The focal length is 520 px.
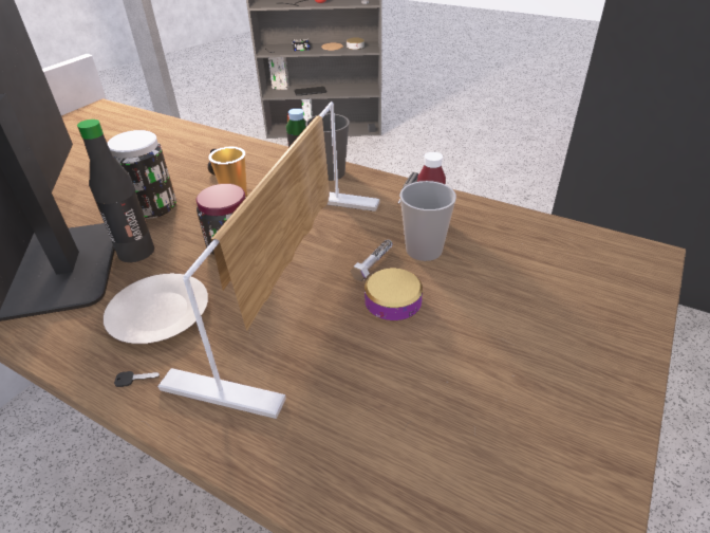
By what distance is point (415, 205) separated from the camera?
85.4cm

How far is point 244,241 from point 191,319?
18.3cm

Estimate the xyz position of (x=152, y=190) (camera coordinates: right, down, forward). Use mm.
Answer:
(-363, -135, 932)

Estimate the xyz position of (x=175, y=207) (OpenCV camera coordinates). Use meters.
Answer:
(-0.343, -0.112, 0.994)

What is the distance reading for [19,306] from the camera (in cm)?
77.7

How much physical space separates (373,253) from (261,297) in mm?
222

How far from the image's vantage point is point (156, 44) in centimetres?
249.1

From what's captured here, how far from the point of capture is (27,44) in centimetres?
87.6

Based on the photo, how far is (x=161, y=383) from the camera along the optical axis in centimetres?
65.5

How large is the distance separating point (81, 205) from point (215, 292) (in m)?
0.406

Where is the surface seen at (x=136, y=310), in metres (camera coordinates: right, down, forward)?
(-0.324, 0.065, 0.771)

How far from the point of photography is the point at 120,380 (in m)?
0.671

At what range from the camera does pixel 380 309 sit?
0.730 metres

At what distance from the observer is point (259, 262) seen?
2.198ft

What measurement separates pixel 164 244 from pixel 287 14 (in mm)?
2002

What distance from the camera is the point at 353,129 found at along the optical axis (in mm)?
2771

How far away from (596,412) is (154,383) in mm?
551
